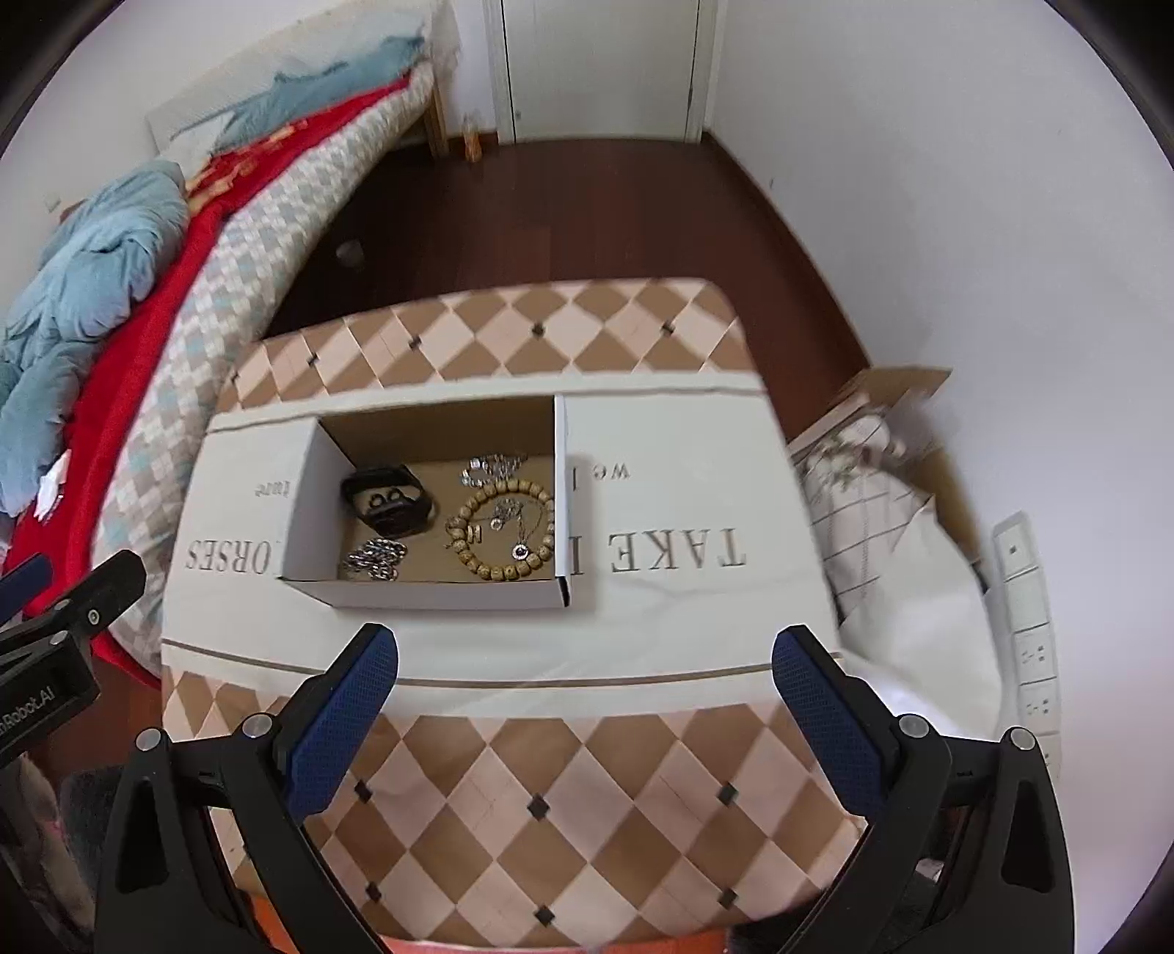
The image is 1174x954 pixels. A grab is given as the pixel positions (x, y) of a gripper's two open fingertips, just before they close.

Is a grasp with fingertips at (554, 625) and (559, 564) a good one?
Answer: No

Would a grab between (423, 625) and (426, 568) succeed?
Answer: Yes

